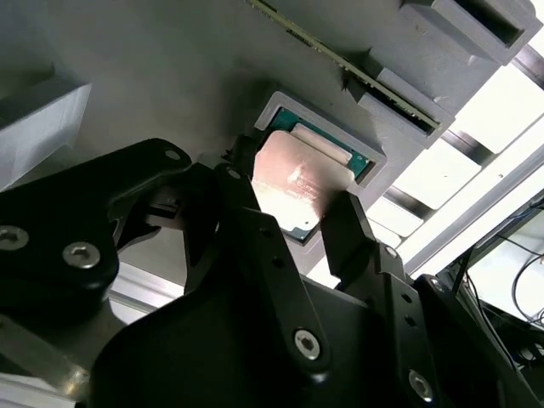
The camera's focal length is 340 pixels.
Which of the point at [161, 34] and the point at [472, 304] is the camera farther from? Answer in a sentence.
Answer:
The more distant is the point at [472, 304].
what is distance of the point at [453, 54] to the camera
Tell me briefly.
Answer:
Estimated at 13.1 centimeters.
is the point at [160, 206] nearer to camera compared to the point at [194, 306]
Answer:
no
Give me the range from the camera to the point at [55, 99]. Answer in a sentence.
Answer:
Its depth is about 12.6 centimeters.
